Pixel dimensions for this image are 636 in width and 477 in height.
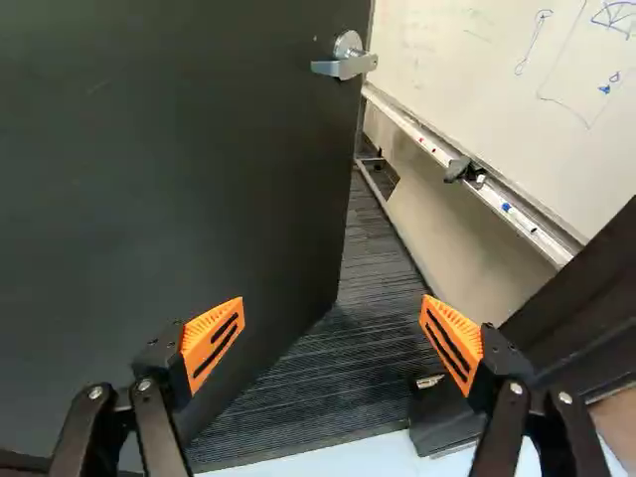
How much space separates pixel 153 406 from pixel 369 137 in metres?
2.807

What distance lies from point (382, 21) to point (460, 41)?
2.756 ft

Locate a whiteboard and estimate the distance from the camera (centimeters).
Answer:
[477, 59], 78.3 centimeters

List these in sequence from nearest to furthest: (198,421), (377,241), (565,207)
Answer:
(565,207), (198,421), (377,241)

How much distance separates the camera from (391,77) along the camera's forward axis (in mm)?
1379

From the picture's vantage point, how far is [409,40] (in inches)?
45.54

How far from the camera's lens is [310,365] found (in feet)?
3.301

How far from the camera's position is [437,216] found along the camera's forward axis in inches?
49.90

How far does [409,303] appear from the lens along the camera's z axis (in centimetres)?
123.6

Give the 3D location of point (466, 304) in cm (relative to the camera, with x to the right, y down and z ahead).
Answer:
(65.4, 26.1, 110.0)

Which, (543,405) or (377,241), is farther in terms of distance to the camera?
(377,241)

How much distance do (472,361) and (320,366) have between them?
99.7 cm

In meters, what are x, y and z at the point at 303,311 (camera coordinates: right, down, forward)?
(-0.095, 0.260, 0.979)

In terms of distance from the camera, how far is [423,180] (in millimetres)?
1383

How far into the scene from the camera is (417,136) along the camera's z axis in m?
1.093

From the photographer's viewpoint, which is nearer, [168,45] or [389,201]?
[168,45]

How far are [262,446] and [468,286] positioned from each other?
41.32 inches

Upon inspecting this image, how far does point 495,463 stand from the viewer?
0.076 metres
